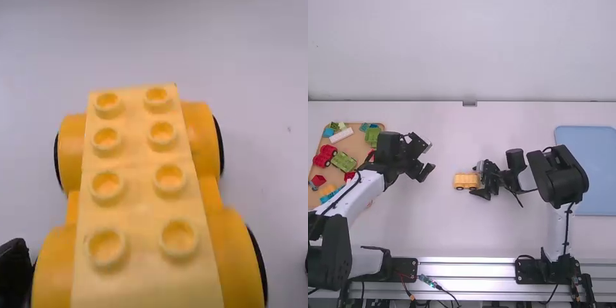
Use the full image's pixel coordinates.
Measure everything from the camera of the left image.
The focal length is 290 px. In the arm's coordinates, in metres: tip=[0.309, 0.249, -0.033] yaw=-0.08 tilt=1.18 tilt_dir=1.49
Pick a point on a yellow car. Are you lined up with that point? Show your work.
Yellow car: pixel (144, 284)
Spot straight below the gripper: (168, 253)
Gap right in the image ≈ -0.005 m
Gap up in the image ≈ -0.018 m
Image right, in the arm's axes = (cos(yaw), sin(yaw)) = (cos(-0.08), sin(-0.08)) = (0.997, -0.080)
Image up, in the arm's axes = (-sin(yaw), cos(yaw)) = (0.080, 0.997)
Move = gap right * image right + gap up * image up = -0.005 * (0.997, -0.080) + (-0.018) * (0.080, 0.997) = (-0.006, -0.018) m
Target = tip + move = (0.309, 0.249) + (-0.006, -0.018) = (0.303, 0.231) m
Length of the move = sqrt((-0.006)^2 + (-0.018)^2) = 0.019 m
Lined up (within 0.02 m)? 0.019 < 0.02, so yes
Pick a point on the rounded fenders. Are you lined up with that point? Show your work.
Rounded fenders: pixel (237, 258)
Spot straight below the gripper: (168, 253)
Gap right in the image ≈ 0.018 m
Gap up in the image ≈ -0.011 m
Image right, in the arm's axes = (cos(yaw), sin(yaw)) = (cos(-0.08), sin(-0.08)) = (0.997, -0.080)
Image up, in the arm's axes = (-sin(yaw), cos(yaw)) = (0.080, 0.997)
Move = gap right * image right + gap up * image up = 0.018 * (0.997, -0.080) + (-0.011) * (0.080, 0.997) = (0.017, -0.012) m
Target = tip + move = (0.309, 0.249) + (0.017, -0.012) = (0.326, 0.237) m
Length of the move = sqrt(0.017^2 + (-0.012)^2) = 0.021 m
Lined up (within 0.02 m)? 0.021 >= 0.02, so no
